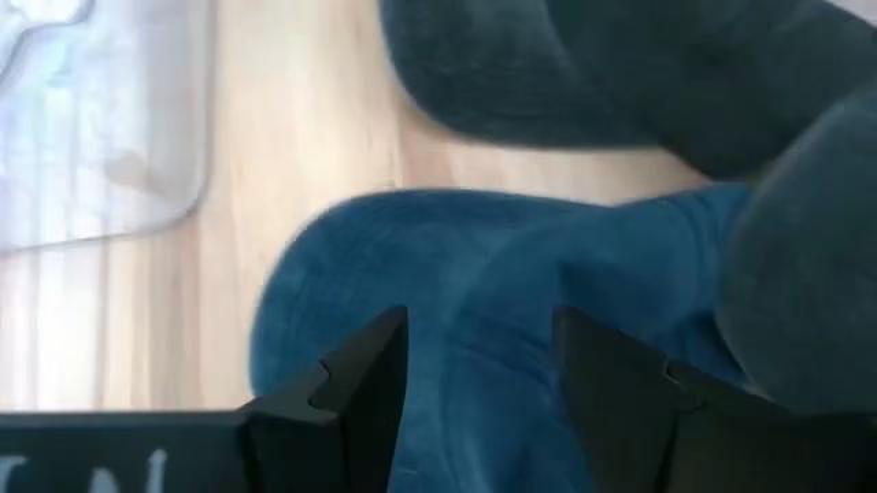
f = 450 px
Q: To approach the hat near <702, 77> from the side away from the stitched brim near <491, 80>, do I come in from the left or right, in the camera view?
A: Right.
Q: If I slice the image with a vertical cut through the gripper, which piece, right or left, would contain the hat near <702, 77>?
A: Right.
